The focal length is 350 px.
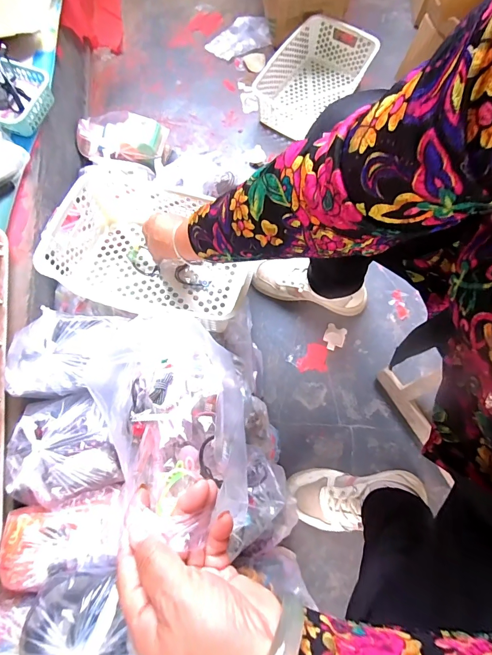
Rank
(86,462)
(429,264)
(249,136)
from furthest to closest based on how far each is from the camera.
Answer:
(249,136)
(86,462)
(429,264)

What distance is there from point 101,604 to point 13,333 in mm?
378

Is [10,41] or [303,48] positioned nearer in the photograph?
[10,41]

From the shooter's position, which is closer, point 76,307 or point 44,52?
point 76,307

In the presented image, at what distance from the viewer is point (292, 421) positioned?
69.2 cm

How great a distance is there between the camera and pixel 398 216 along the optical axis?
0.225 meters

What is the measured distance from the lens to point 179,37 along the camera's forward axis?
37.43 inches

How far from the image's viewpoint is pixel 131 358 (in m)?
0.463

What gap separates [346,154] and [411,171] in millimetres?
53

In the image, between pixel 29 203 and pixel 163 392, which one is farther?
pixel 29 203

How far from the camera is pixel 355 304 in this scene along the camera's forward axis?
27.96 inches

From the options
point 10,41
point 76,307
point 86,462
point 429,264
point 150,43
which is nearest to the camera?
point 429,264

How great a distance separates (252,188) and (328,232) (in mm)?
86

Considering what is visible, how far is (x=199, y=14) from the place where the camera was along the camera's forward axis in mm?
974

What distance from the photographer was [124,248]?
0.596 m

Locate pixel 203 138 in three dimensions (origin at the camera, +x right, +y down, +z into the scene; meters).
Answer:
(-0.110, -0.493, 0.871)

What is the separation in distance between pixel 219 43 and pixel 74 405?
103.0 centimetres

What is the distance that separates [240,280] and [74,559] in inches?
17.00

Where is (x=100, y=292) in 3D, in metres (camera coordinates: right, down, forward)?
(-0.234, -0.061, 0.559)

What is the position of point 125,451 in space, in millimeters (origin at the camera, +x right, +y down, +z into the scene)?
(-137, 137, 407)

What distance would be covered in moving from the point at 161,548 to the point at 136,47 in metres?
1.218

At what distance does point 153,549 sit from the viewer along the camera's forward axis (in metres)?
0.221

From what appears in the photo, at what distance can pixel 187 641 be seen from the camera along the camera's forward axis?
7.37 inches
